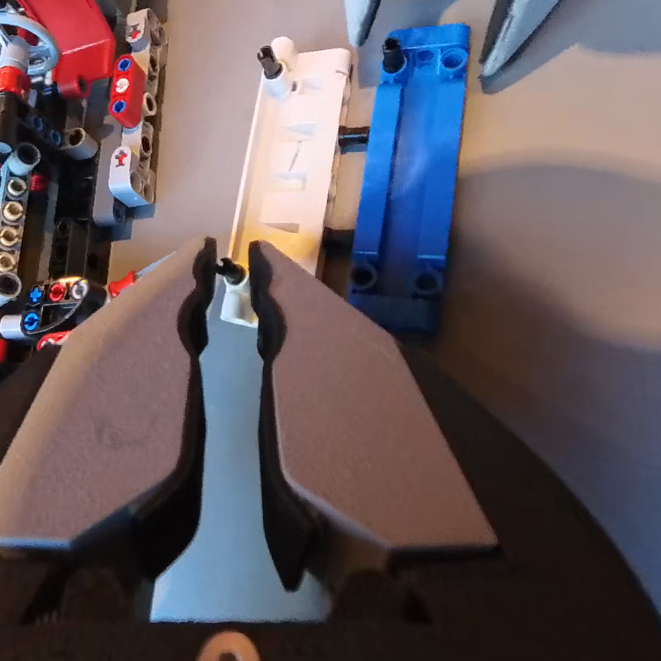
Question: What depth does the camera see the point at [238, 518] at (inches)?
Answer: Its depth is about 5.9 in.

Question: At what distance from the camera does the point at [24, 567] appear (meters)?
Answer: It's 0.058 m away.

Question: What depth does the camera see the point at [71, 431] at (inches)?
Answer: Looks like 2.9 in.

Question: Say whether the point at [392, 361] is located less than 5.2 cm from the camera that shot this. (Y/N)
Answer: N

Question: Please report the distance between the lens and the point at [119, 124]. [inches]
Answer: About 6.7 in from the camera.

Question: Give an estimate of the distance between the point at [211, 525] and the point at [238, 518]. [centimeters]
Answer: That's roughly 0.8 cm.

